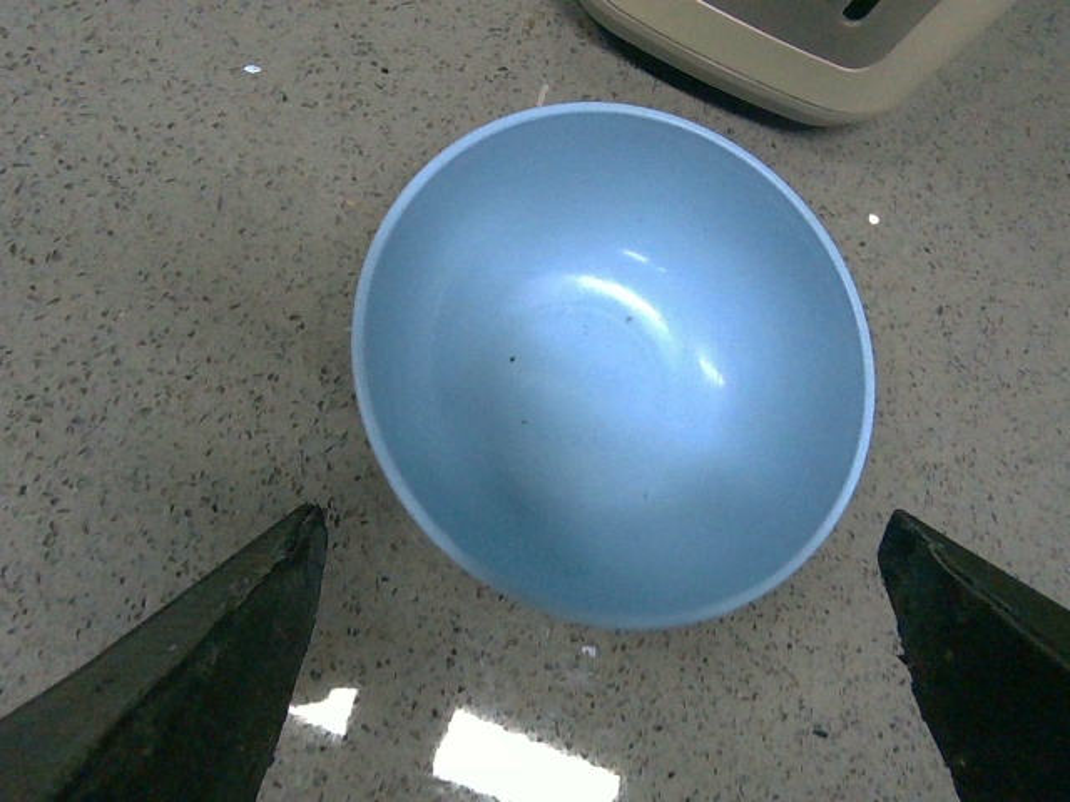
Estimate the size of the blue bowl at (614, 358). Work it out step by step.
True size: about 13.1 cm
Opposite edges: (613, 104), (613, 625)
Size in the image = 625 - 104 = 521 px
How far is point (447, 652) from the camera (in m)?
0.190
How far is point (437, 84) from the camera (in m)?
0.232
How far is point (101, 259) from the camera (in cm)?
19.3
